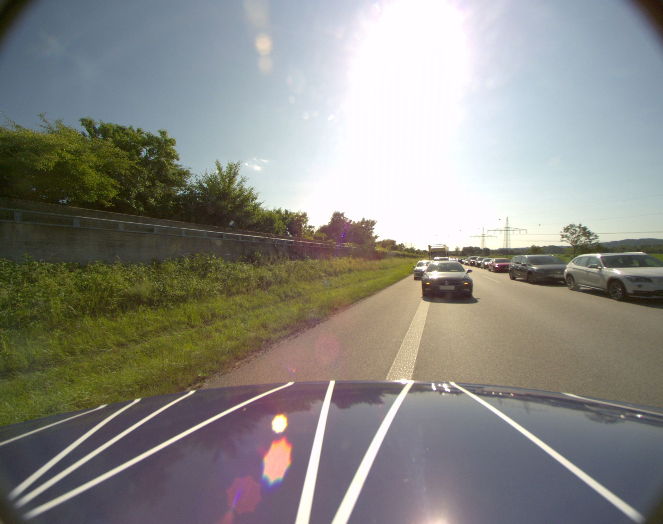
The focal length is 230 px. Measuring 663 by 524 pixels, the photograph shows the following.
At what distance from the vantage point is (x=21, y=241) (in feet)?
16.1

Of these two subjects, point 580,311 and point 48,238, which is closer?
point 48,238

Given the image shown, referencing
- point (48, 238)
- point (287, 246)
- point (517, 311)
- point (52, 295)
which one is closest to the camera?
point (52, 295)

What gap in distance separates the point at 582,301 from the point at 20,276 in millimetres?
15425

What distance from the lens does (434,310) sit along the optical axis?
7509 millimetres

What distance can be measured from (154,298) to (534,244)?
96223mm

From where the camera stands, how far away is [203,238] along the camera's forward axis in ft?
27.6

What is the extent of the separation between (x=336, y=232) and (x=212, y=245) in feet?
54.4

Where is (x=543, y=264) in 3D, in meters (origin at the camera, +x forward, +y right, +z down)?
(13.87, 12.55, 0.02)

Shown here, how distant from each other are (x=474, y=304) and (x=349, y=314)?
15.1ft

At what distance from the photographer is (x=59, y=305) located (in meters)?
4.63

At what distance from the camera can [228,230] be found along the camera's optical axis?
11200mm

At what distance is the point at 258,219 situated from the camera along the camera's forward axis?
12.0 meters

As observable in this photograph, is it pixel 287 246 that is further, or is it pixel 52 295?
pixel 287 246

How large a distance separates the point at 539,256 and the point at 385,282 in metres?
83.7

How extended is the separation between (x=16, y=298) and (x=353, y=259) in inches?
772

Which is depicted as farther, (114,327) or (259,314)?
(259,314)

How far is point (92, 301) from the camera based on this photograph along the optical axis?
16.3ft

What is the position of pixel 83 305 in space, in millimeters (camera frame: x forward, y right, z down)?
(4863, -5220, 852)

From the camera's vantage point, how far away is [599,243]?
47.9m

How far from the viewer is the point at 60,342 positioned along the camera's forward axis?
4189mm

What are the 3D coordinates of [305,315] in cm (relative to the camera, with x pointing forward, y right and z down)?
(655, -78, 142)

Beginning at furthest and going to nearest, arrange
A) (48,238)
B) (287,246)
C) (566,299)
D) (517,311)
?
(287,246)
(566,299)
(517,311)
(48,238)
